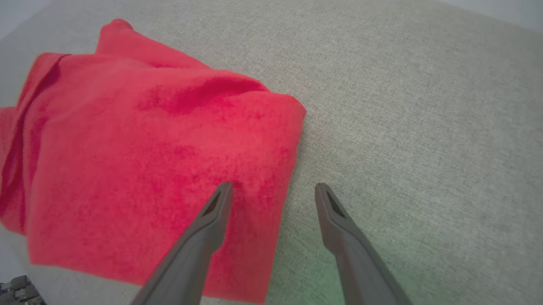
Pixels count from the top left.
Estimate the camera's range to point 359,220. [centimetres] 13.2 cm
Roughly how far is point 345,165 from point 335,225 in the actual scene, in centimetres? 7.0 cm
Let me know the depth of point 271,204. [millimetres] 118 mm
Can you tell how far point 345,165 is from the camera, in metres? 0.145 m
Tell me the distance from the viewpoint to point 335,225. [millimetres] 85 mm
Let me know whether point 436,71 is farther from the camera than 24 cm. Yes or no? No
